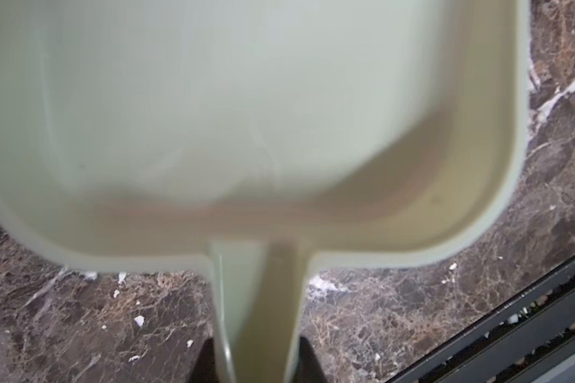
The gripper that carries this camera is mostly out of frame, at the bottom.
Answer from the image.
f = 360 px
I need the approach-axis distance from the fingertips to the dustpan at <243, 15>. 1.5 in
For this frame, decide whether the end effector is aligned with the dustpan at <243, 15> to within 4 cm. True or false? False
